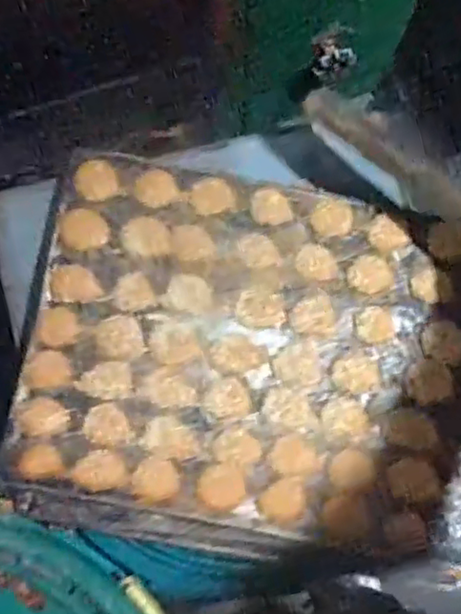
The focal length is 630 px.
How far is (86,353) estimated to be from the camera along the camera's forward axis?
59.4 centimetres

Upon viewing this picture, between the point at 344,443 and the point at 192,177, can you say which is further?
the point at 192,177

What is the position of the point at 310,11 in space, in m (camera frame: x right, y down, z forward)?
(0.073, -0.266, 0.583)

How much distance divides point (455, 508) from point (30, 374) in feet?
1.346

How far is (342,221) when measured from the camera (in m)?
0.612

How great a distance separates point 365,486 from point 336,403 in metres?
0.080

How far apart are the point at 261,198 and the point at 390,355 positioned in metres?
0.197

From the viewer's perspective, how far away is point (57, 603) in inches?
20.31

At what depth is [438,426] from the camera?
58.0 centimetres

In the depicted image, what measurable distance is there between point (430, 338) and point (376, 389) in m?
0.072

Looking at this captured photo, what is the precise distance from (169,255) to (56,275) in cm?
10.7

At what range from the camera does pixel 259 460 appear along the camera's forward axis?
0.570 meters

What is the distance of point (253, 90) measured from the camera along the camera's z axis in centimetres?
61.5

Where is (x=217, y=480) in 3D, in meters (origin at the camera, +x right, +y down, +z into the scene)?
(-0.012, 0.160, 0.566)

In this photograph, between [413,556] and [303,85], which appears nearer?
[413,556]

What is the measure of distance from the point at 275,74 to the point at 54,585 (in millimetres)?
503

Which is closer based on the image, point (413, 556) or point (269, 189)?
point (413, 556)

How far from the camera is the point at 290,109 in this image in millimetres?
618

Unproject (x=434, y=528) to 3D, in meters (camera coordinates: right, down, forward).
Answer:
(0.185, 0.201, 0.549)

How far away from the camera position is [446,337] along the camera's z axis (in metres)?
0.595

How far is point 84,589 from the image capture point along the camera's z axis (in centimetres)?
53.2
